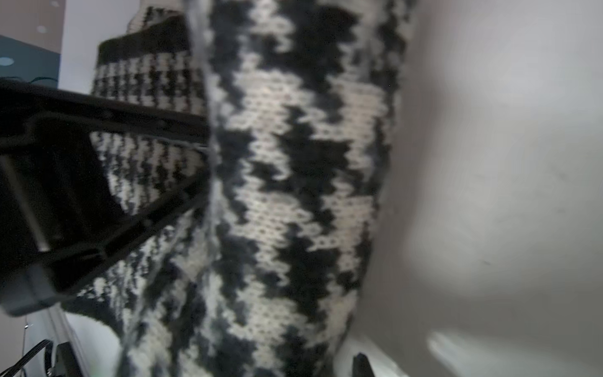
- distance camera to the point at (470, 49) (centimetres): 8.1
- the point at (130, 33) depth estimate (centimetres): 23.3
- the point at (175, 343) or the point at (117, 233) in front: point at (175, 343)
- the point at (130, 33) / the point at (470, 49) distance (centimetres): 24.1
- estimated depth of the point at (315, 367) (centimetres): 7.7
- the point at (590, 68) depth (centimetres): 6.3
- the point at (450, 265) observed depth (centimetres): 8.2
